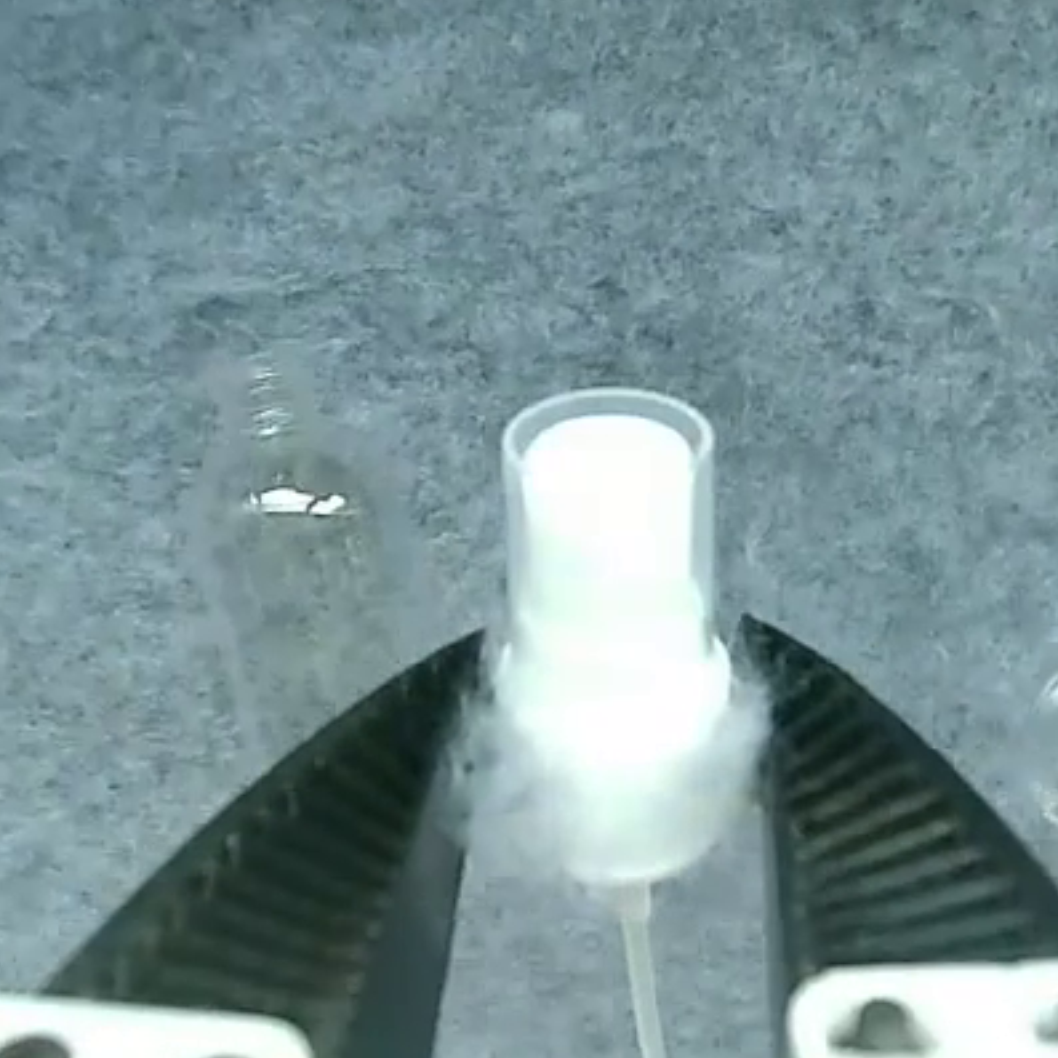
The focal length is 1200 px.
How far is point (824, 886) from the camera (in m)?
0.092
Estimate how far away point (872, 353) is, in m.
0.246
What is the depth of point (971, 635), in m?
0.260
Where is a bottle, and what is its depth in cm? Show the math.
Pixel: (294, 534)
Edges: (194, 579), (403, 515)
Span in pixels = sqrt((403 - 194)**2 + (579 - 515)**2) = 219 px
Actual span ~ 4.6 cm
Depth = focal length * actual span / span in pixels = 1200 * 4.6 / 219 = 25.2 cm
